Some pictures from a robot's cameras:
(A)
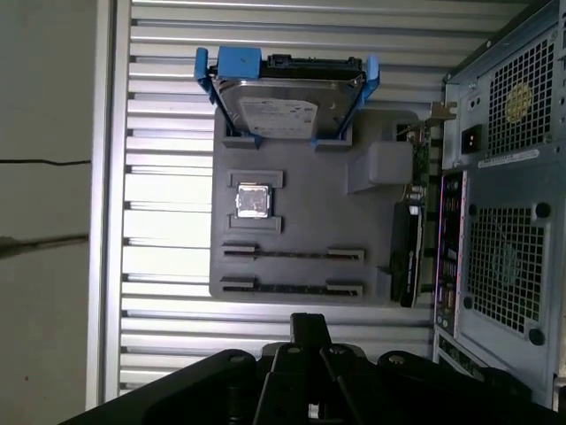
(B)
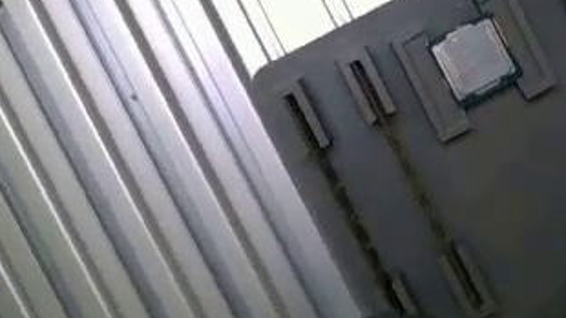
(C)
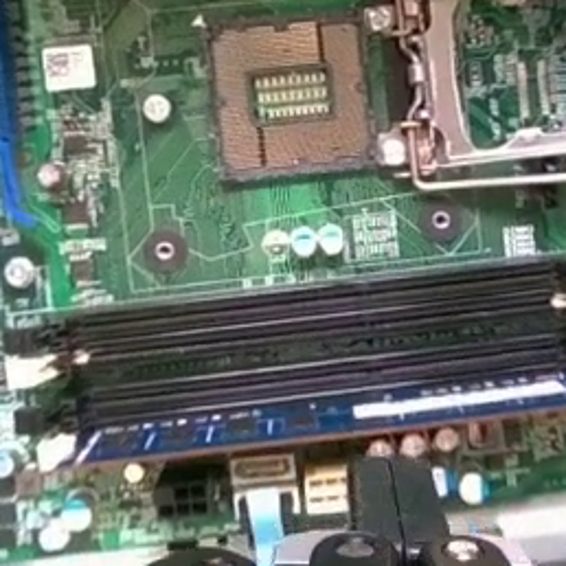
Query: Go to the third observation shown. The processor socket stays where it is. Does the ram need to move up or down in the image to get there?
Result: up
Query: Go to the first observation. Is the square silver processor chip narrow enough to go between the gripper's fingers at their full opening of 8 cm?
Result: yes
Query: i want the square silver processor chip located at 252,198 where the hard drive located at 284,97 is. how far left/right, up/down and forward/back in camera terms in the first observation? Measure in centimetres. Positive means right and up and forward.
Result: [3.2, 6.5, -11.4]
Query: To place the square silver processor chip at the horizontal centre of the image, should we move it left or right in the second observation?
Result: left
